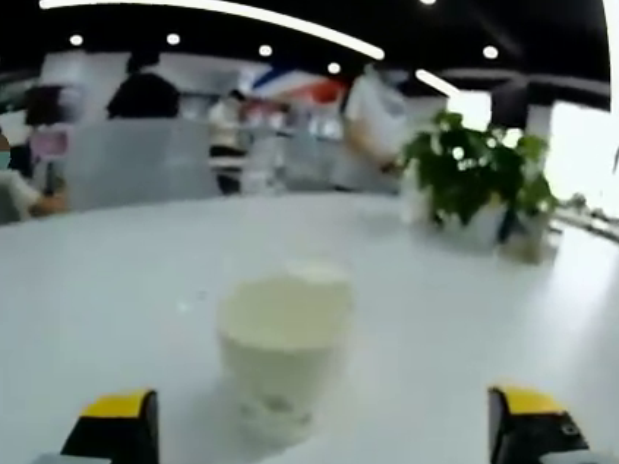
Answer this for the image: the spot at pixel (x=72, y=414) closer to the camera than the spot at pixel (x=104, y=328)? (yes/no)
Yes
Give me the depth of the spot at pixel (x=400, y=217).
34.1 inches
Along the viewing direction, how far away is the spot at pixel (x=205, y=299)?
12.6 inches
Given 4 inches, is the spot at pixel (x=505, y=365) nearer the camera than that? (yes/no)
No
